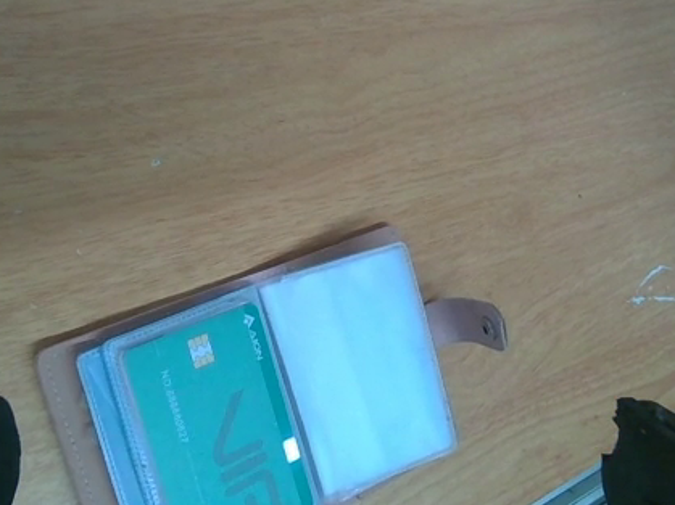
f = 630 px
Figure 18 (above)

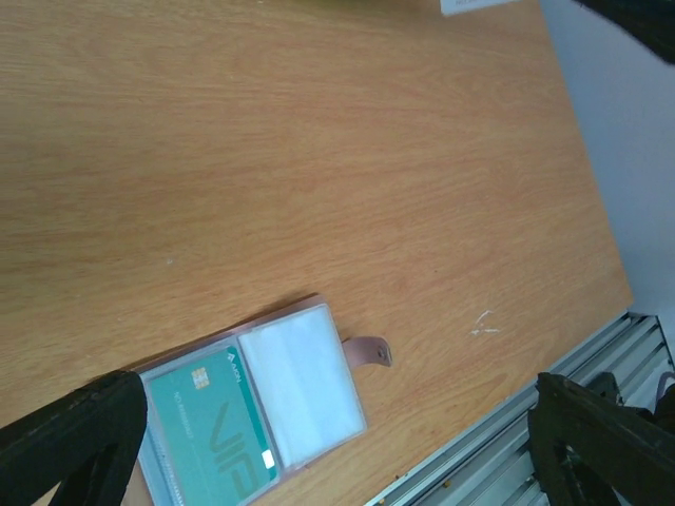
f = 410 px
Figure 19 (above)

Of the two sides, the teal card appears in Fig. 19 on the left.
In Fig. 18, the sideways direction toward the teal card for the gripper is left.
